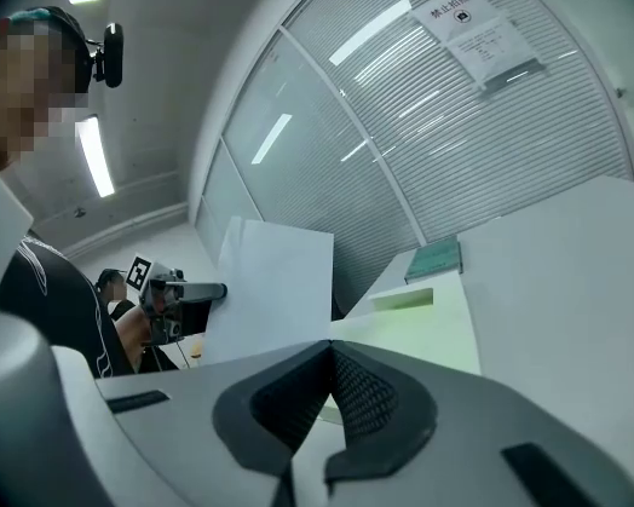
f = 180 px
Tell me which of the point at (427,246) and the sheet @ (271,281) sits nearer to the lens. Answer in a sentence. The sheet @ (271,281) is nearer.
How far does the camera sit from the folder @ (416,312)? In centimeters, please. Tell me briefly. Roughly 37.7 cm from the viewpoint.
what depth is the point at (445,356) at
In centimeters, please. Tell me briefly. 18.3 cm.
